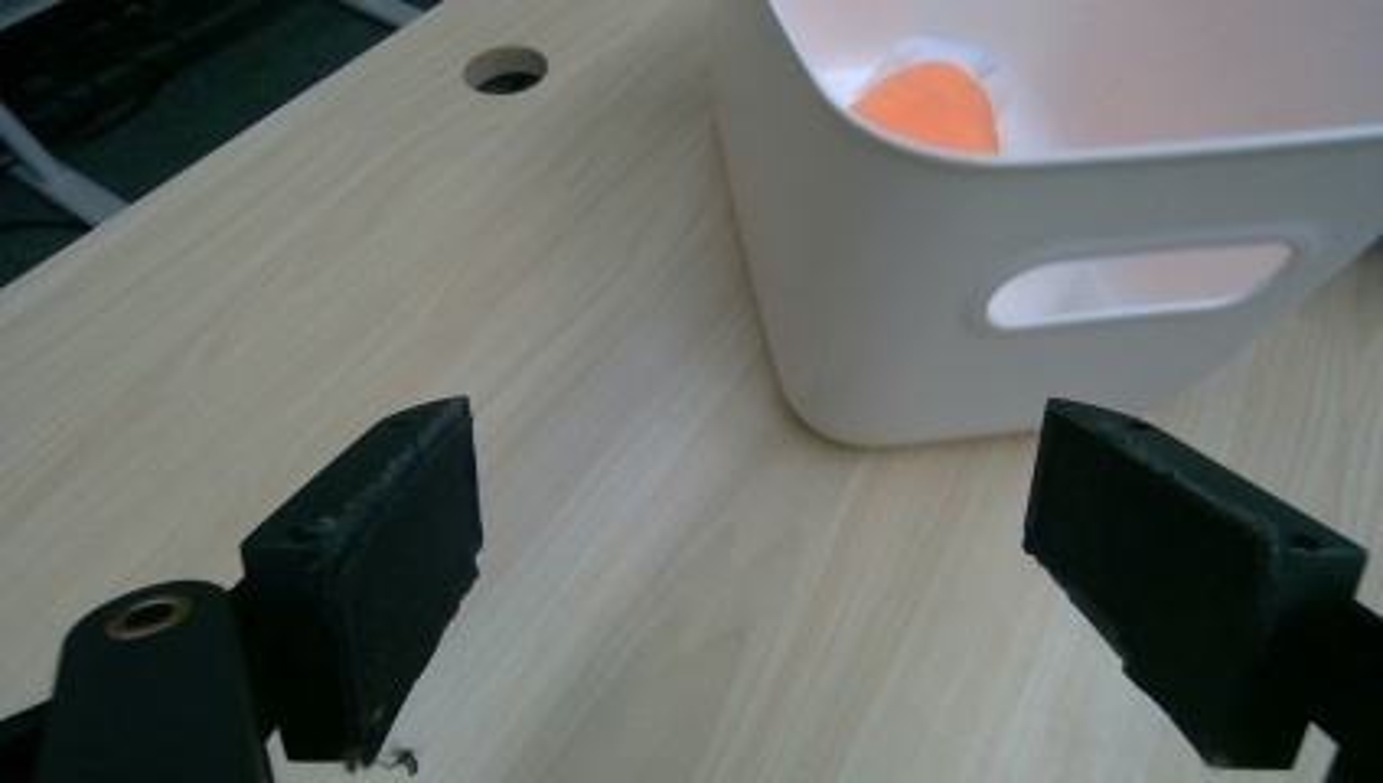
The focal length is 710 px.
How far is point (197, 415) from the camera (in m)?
0.289
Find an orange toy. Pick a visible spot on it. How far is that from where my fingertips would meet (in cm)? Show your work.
Where the fingertips would meet: pixel (752, 438), depth ≈ 11.4 cm
Orange toy: pixel (927, 106), depth ≈ 31.2 cm
Ahead = object depth − fingertip depth = 31.2 − 11.4 = 19.8 cm
Right of the fingertips ≈ 9.5 cm
Down from the fingertips ≈ -13.4 cm
Total distance = √(ahead² + right² + down²) = √(19.8² + 9.5² + (-13.4)²) = 25.7 cm
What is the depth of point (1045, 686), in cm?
23.3
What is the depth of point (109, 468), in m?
0.276
